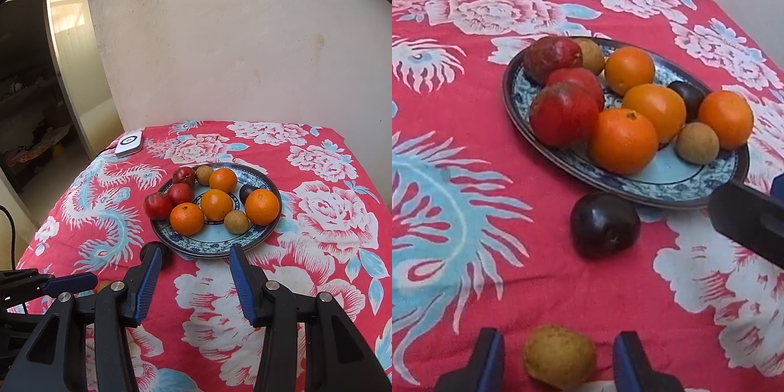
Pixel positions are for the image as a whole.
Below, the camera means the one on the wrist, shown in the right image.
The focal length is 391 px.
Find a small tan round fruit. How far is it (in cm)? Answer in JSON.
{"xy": [559, 356], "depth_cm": 11.9}
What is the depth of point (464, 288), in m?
0.143
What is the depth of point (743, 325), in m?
0.162
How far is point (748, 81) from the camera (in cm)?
30.6
